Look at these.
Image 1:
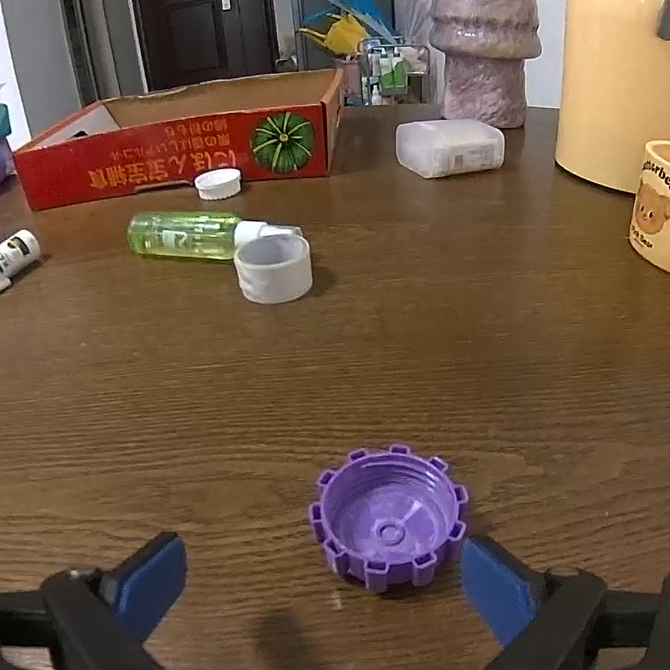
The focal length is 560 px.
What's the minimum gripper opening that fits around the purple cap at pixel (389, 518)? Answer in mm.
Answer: The purple cap at pixel (389, 518) is approximately 54 millimetres in width.
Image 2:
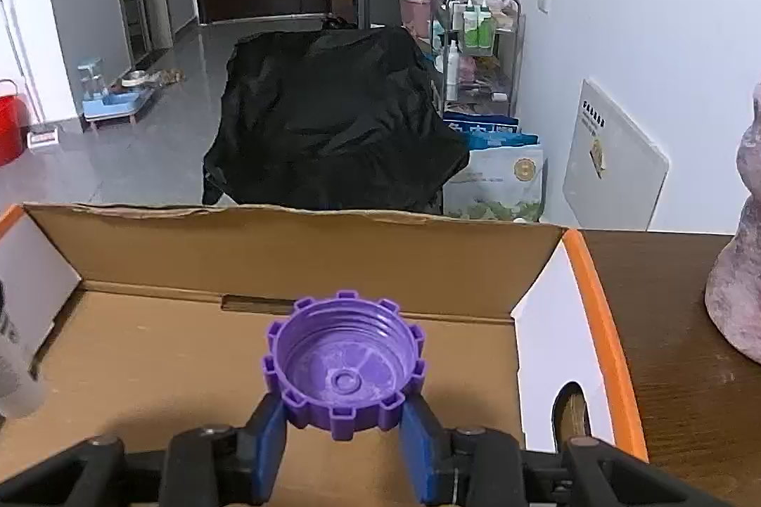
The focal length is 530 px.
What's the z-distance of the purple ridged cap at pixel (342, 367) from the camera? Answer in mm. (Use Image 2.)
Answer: The purple ridged cap at pixel (342, 367) lies at roughly 166 millimetres from the camera.
